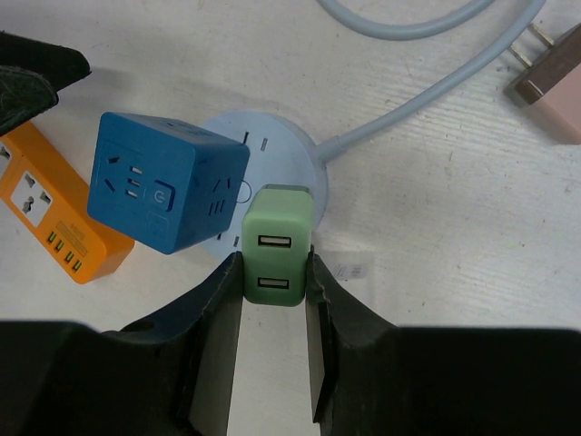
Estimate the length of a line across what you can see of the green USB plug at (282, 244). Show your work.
Actual size ≈ 2.5 cm
Endpoints: (243, 242), (310, 247)
Size in the image = √((310 - 243)² + (247 - 242)²) = 67 px
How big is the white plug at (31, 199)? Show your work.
Actual size ≈ 3.2 cm
Endpoints: (18, 185), (45, 214)
Size in the image = √((45 - 18)² + (214 - 185)²) = 40 px
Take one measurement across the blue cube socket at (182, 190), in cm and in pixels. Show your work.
Actual size ≈ 8.0 cm
Endpoints: (93, 165), (235, 205)
Size in the image = √((235 - 93)² + (205 - 165)²) = 148 px
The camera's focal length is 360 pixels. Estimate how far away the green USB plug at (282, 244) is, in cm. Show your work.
Distance from the camera = focal length × actual size / size in the image = 360 × 2.5 / 67 = 13.4 cm
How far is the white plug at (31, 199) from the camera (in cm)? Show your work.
Distance from the camera = focal length × actual size / size in the image = 360 × 3.2 / 40 = 28.8 cm
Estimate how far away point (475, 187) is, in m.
0.213
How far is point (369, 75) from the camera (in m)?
0.218
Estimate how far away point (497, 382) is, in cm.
3.1
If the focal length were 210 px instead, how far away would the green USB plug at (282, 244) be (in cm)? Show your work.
Distance from the camera = focal length × actual size / size in the image = 210 × 2.5 / 67 = 7.8 cm
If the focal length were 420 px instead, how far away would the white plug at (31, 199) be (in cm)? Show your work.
Distance from the camera = focal length × actual size / size in the image = 420 × 3.2 / 40 = 33.6 cm
